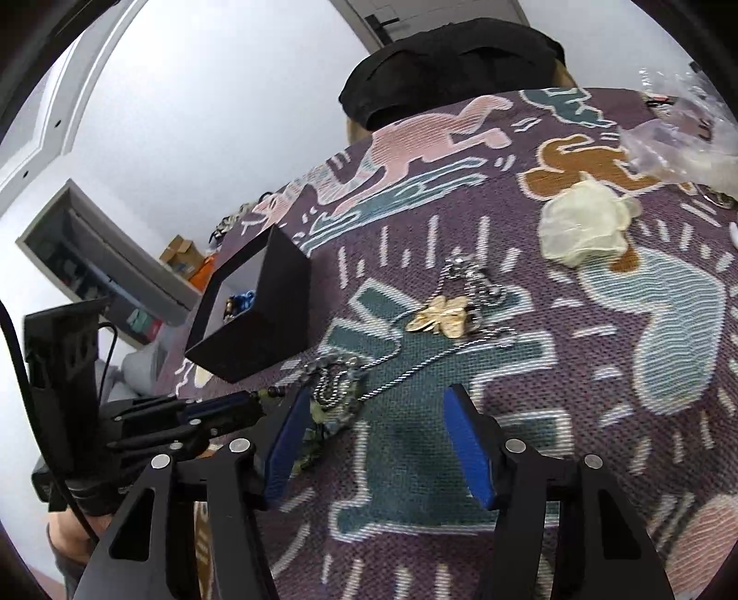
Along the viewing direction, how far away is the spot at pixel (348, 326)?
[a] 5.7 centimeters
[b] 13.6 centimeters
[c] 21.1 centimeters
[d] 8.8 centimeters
c

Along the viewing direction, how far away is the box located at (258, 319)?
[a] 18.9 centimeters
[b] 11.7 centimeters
a

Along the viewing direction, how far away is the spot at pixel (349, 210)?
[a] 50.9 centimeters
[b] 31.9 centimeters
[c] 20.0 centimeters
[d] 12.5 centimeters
b

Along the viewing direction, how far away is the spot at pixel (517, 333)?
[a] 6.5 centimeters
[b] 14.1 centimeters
b

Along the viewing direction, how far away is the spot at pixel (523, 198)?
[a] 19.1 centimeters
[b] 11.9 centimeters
a

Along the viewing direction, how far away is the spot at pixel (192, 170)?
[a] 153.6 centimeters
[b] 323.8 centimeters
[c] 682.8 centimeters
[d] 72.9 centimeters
a

